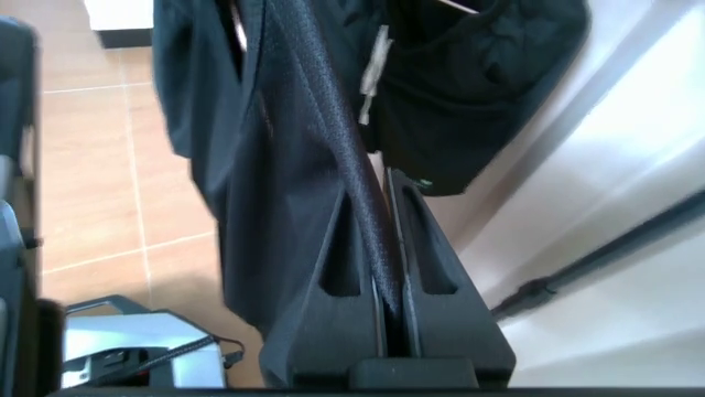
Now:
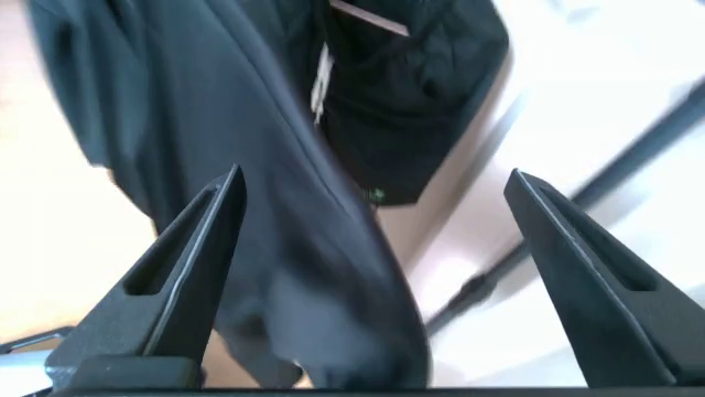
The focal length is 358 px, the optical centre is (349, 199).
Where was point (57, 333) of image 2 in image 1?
[107, 300]
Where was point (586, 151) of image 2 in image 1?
[667, 148]
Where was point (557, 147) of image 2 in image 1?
[633, 142]
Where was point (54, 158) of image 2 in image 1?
[100, 130]
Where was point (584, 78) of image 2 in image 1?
[678, 67]
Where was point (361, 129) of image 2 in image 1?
[414, 115]
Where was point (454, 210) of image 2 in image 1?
[504, 201]
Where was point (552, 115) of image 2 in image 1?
[631, 107]
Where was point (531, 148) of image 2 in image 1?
[601, 142]
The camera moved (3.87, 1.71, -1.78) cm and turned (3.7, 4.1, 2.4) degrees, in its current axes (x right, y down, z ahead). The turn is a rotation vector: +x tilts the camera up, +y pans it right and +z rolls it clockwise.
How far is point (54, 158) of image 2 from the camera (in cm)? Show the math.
Match in image 1: (100, 130)
Lens distortion: small
Corrected for the turn = (100, 130) rotated by (-3.7, -4.1, -2.4) degrees = (60, 162)
Shift in x = 60 − 54 = 6 px, too small to triangulate
Depth by eye ≈ 134.0 cm
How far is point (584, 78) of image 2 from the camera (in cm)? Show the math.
Match in image 1: (678, 67)
Lens distortion: small
Corrected for the turn = (678, 67) rotated by (-3.7, -4.1, -2.4) degrees = (623, 88)
Shift in x = 623 − 584 = 39 px
Pixels from centre = 623 − 349 = 274 px
Depth = (focal length × move right − pixels from centre × move ahead) / shift = (358 × 3.87 − 274 × (-1.78)) / 39 = (1385.46 − (-487.72)) / 39 = 1873.18 / 39 = 48.0 cm
